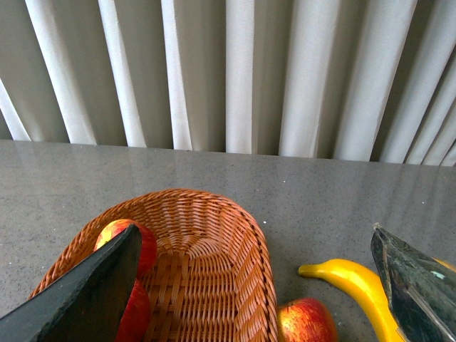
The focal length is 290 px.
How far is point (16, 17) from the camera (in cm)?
59.5
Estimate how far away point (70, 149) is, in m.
0.716
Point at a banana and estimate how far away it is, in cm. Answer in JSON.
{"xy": [359, 291], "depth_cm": 33.7}
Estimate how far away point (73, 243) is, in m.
0.340
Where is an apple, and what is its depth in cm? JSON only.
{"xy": [306, 322], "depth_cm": 25.5}
